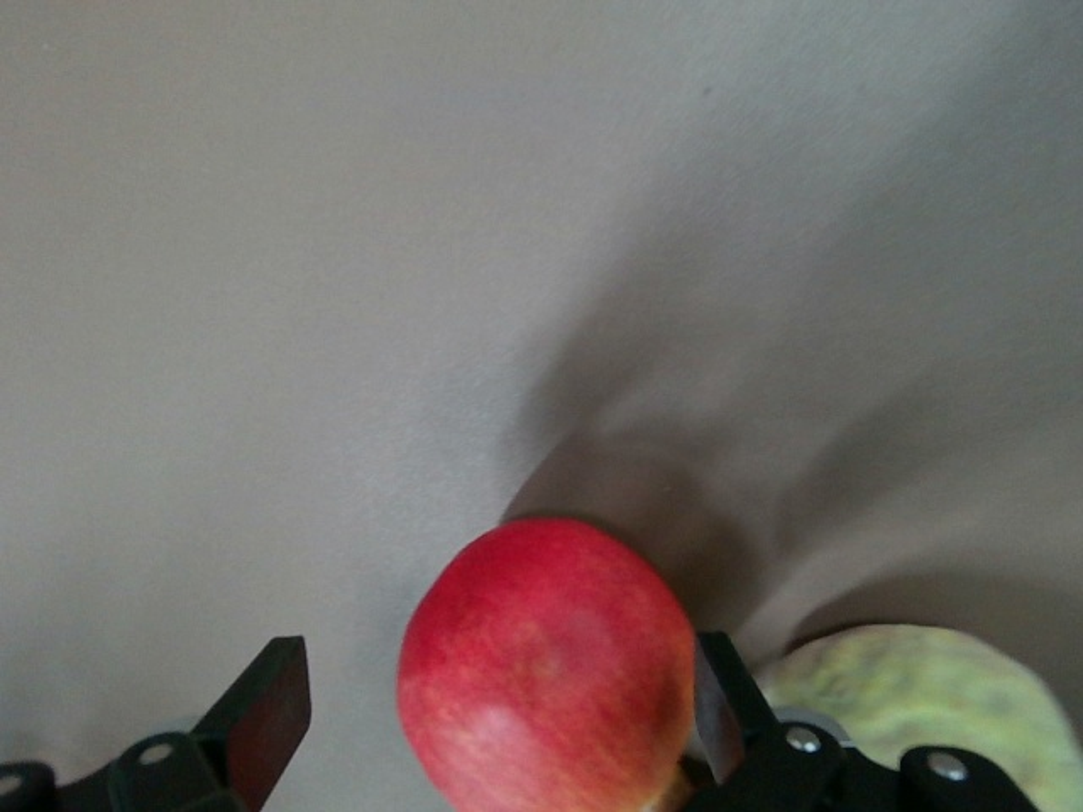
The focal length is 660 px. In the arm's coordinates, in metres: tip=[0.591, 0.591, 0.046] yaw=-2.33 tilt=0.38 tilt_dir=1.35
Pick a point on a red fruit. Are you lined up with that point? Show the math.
Red fruit: at (545, 669)
Spot straight below the gripper: (502, 646)
Offset right in the picture ≈ 0.016 m
Offset up in the picture ≈ 0.009 m (as if seen from straight overhead; perspective puts the point's pixel below the landing spot)
Picture right, in the arm's axes = (cos(yaw), sin(yaw)) = (cos(-2.33), sin(-2.33)) = (-0.688, -0.725)
Picture up, in the arm's axes = (-sin(yaw), cos(yaw)) = (0.725, -0.688)
Move = offset right × picture right + offset up × picture up = 0.016 × (-0.688, -0.725) + 0.009 × (0.725, -0.688) = (-0.004, -0.018) m
Target = tip + move = (0.591, 0.591) + (-0.004, -0.018) = (0.587, 0.573) m
Distance to move = √((-0.004)² + (-0.018)²) = 0.018 m
Lined up (within 0.02 m)? 0.018 < 0.02, so yes
